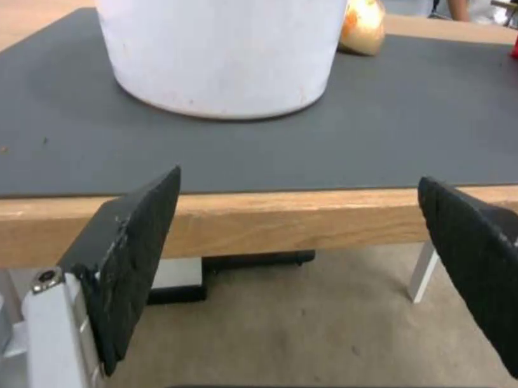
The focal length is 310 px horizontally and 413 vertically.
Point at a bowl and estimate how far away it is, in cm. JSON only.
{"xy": [224, 33], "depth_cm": 20.0}
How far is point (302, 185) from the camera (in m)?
0.187
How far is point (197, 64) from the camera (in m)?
0.209
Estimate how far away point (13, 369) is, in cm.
7.3
